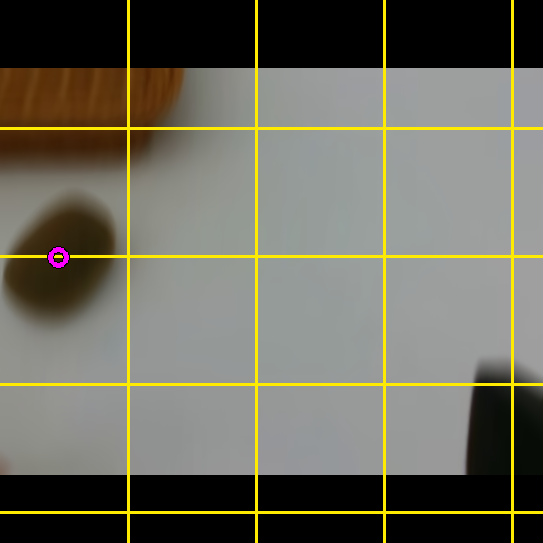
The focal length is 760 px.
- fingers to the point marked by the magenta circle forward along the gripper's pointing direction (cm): 31.4
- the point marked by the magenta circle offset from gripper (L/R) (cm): left 6.5
